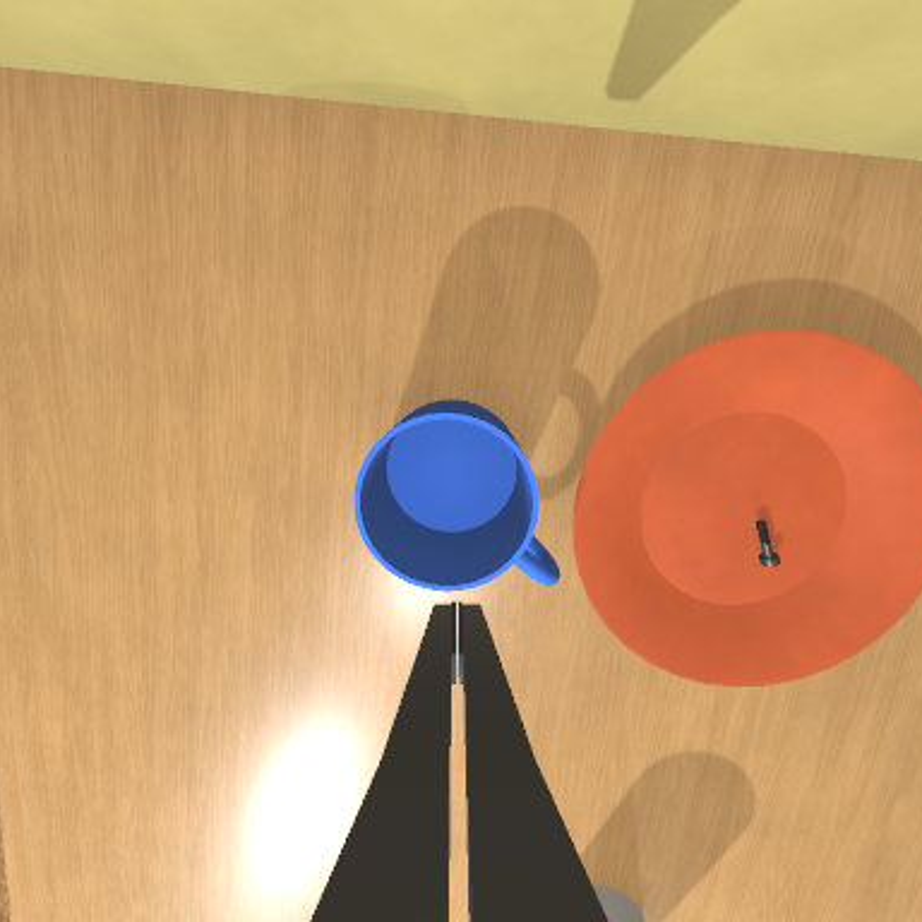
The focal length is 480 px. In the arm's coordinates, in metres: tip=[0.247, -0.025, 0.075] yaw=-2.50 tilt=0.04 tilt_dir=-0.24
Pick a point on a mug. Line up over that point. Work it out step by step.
Mug: pixel (450, 500)
Going straight down, the gripper lands at: (463, 478)
Offset right in the image ≈ -0.009 m
Offset up in the image ≈ -0.015 m
Image right, in the arm's axes = (cos(yaw), sin(yaw)) = (cos(-2.50), sin(-2.50)) = (-0.801, -0.598)
Image up, in the arm's axes = (-sin(yaw), cos(yaw)) = (0.598, -0.801)
Move = offset right × image right + offset up × image up = -0.009 × (-0.801, -0.598) + (-0.015) × (0.598, -0.801) = (-0.002, 0.017) m
New position = tip + move = (0.247, -0.025) + (-0.002, 0.017) = (0.245, -0.008) m
Distance to move = √((-0.002)² + 0.017²) = 0.017 m
Already lined up (within 0.02 m)? 0.017 < 0.02, so yes
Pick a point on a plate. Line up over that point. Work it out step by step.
Plate: pixel (783, 467)
Going straight down, the gripper lands at: (463, 478)
Offset right in the image ≈ 0.204 m
Offset up in the image ≈ 0.007 m
Image right, in the arm's axes = (cos(yaw), sin(yaw)) = (cos(-2.50), sin(-2.50)) = (-0.801, -0.598)
Image up, in the arm's axes = (-sin(yaw), cos(yaw)) = (0.598, -0.801)
Move = offset right × image right + offset up × image up = 0.204 × (-0.801, -0.598) + 0.007 × (0.598, -0.801) = (-0.159, -0.128) m
New position = tip + move = (0.247, -0.025) + (-0.159, -0.128) = (0.088, -0.153) m
Distance to move = √((-0.159)² + (-0.128)²) = 0.204 m
Already lined up (within 0.02 m)? 0.204 ≥ 0.02, so no
